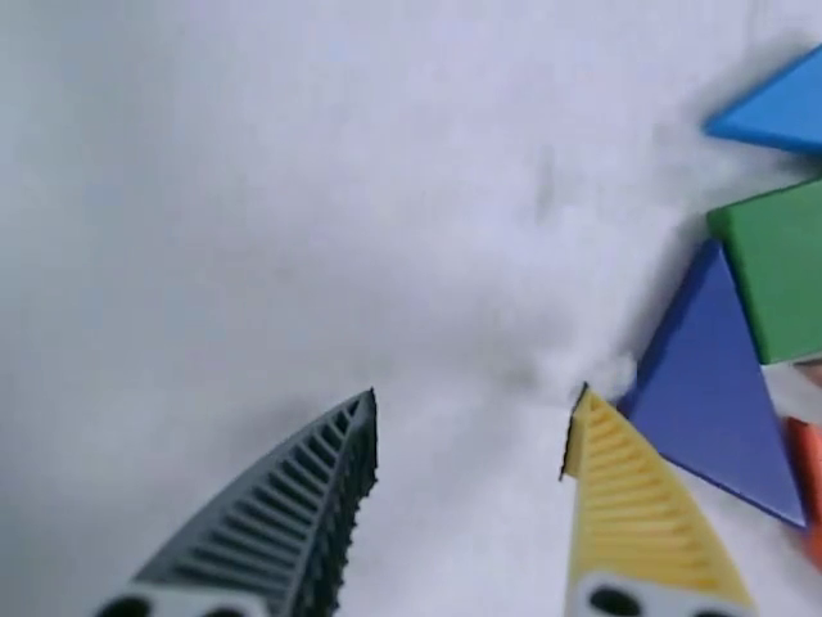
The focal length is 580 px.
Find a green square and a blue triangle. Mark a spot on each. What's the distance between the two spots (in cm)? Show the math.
Green square: at (768, 232), depth ≈ 12.4 cm
Blue triangle: at (698, 401), depth ≈ 12.8 cm
Difference in the image plane ≈ 3.9 cm
Depth difference = 12.8 - 12.4 = 0.4 cm
Straight-line distance = √(difference in the image plane² + depth difference²) = √(3.9² + 0.4²) = 3.9 cm
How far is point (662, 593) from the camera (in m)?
0.08
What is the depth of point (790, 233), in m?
0.12
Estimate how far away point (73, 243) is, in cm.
14.2
